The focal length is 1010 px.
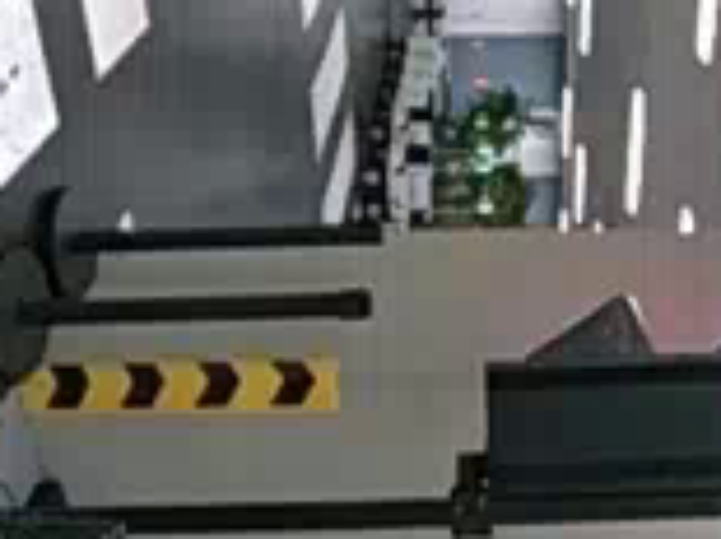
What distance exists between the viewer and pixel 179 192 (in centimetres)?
403.0

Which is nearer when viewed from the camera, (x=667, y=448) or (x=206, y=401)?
(x=667, y=448)

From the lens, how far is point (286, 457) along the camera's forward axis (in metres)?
2.71

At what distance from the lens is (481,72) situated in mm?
15015

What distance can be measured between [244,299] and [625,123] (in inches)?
293.30

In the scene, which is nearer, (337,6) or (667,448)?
(667,448)

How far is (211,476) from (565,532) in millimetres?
957

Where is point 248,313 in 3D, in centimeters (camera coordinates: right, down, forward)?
(-25.9, 10.4, 252.1)

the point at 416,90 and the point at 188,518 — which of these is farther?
the point at 416,90

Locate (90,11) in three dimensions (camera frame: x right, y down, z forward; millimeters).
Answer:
(-791, -776, 3117)

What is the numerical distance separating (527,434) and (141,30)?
2.36 metres

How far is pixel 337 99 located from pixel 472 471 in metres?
6.47

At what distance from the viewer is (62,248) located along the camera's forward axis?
2873mm

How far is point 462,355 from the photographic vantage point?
265.6 cm

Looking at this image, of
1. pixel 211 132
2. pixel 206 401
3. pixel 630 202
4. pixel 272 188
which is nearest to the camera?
pixel 206 401

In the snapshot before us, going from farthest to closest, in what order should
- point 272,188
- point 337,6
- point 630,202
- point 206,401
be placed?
point 630,202 → point 337,6 → point 272,188 → point 206,401

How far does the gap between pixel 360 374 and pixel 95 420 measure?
0.69 m

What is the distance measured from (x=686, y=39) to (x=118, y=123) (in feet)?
15.64

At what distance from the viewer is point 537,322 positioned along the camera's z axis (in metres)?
2.75

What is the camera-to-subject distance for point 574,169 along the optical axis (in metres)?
12.75

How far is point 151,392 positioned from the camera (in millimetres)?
2657

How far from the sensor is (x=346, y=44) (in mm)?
8741

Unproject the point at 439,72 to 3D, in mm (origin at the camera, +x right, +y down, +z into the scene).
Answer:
(1011, -2474, 12485)
